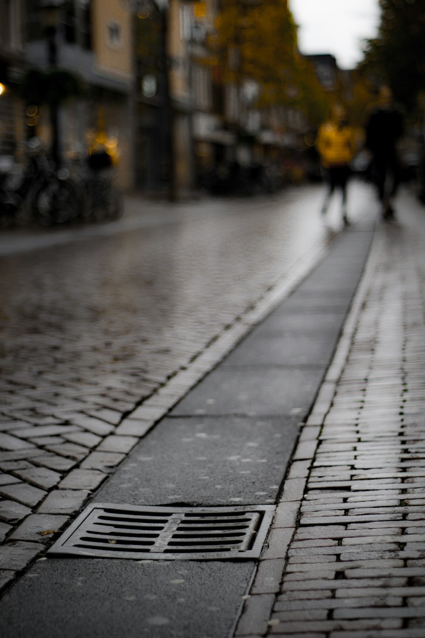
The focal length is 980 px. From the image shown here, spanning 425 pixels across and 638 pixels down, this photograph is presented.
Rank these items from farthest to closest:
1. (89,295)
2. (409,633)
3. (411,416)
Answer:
(89,295), (411,416), (409,633)

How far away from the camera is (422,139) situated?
77.4ft

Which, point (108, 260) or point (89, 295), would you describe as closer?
point (89, 295)

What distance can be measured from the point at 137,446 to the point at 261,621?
1662 mm

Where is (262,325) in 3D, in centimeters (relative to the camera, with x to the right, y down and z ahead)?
(35, 4, 684)

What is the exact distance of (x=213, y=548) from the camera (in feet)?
9.51

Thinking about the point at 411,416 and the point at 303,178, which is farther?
the point at 303,178

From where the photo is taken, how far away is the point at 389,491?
322cm

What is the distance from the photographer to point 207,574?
2682mm

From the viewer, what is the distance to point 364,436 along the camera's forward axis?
12.7ft

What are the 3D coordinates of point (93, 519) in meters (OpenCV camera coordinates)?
(-0.38, 0.64, 3.15)

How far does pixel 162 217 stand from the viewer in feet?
67.7

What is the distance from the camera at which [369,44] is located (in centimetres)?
2342

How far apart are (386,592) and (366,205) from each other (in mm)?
23711

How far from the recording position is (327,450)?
12.2ft

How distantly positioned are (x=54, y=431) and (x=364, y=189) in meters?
41.9

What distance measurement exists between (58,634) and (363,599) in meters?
0.75

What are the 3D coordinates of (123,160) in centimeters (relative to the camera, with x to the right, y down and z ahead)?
(-310, -553, 3431)

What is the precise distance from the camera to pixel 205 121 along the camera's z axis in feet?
157

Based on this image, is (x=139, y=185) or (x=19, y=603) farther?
(x=139, y=185)

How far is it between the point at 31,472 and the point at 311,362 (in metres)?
2.20

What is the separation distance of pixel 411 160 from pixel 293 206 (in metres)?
29.4

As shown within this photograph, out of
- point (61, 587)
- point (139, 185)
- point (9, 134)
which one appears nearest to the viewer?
point (61, 587)
